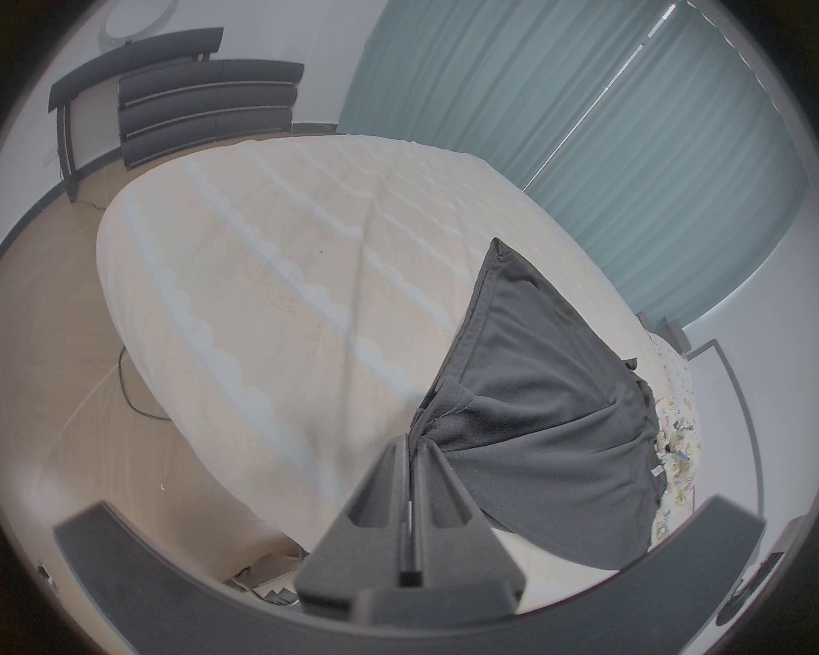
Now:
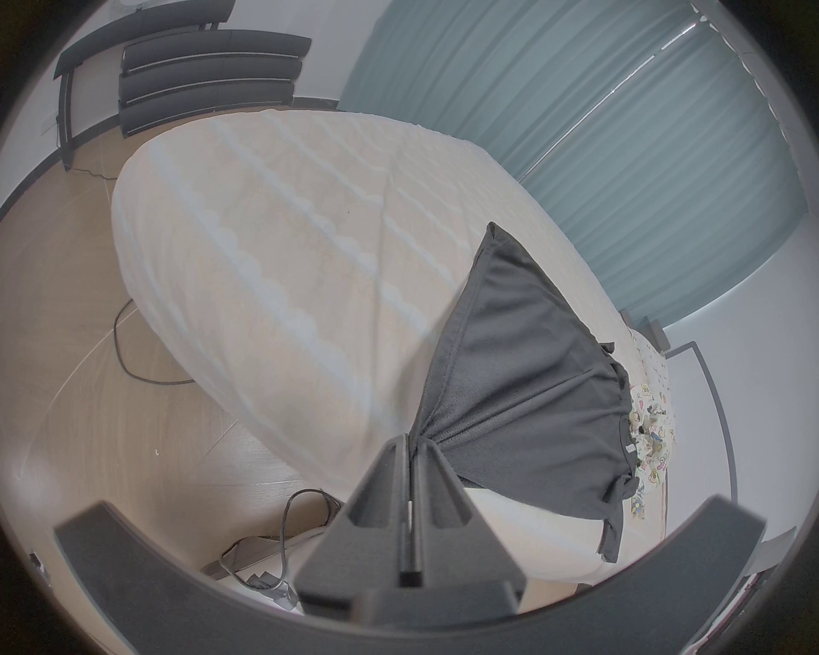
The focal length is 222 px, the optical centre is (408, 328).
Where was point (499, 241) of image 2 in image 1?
[505, 261]
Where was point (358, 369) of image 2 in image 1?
[324, 455]
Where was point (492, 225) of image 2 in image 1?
[496, 241]
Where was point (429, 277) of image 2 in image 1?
[418, 322]
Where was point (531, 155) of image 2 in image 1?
[534, 162]
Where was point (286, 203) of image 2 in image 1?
[248, 251]
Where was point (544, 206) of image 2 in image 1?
[552, 213]
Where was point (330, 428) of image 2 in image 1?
[296, 517]
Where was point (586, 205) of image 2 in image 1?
[595, 208]
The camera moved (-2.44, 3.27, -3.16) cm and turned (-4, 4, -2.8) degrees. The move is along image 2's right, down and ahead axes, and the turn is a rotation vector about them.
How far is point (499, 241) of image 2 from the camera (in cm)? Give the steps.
Match in image 1: (505, 261)
Lens distortion: too large to triangulate
Depth by eye ≈ 32.3 cm
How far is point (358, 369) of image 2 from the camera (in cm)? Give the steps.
Match in image 1: (324, 455)
Lens distortion: too large to triangulate
Depth by eye ≈ 13.8 cm
